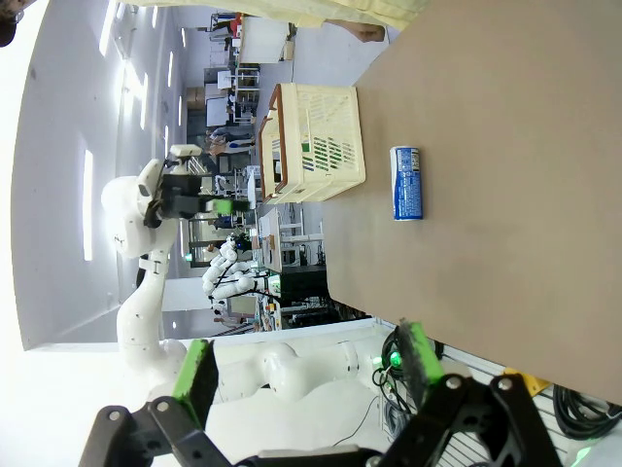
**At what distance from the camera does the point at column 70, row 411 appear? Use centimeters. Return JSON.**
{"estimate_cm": 144.7}

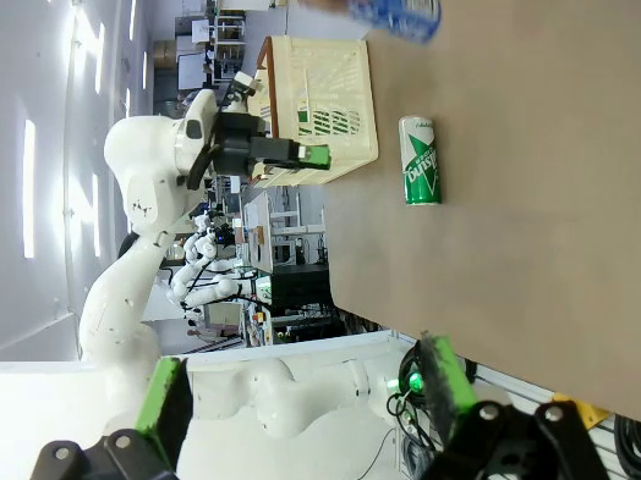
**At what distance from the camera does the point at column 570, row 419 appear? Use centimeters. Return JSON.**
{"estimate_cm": 10.0}

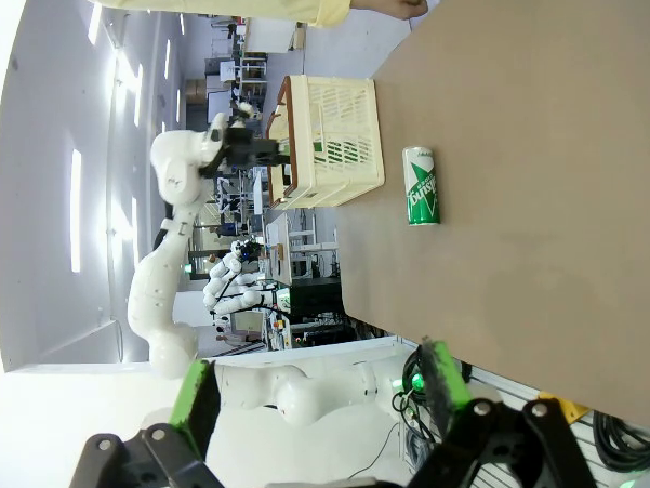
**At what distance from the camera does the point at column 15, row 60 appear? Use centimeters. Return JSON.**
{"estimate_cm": 181.6}

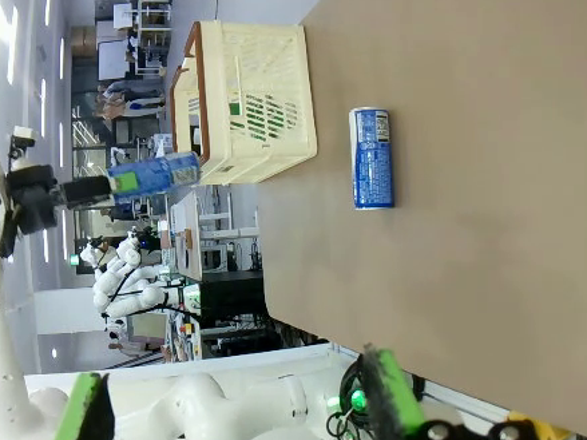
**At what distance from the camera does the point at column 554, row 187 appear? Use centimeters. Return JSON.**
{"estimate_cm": 39.0}

